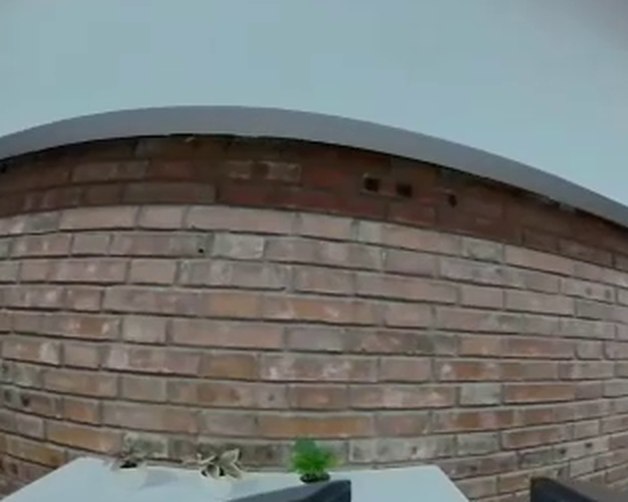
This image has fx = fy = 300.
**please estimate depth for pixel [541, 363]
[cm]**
I'd estimate 53.8 cm.

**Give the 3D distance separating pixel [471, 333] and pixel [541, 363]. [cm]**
My estimate is 21.3 cm.

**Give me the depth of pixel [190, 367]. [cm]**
It's roughly 59.2 cm from the lens.

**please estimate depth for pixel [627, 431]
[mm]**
Around 442 mm.

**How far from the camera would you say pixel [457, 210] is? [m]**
Pixel [457, 210] sits about 0.660 m away.

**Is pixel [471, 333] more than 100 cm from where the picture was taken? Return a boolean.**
False

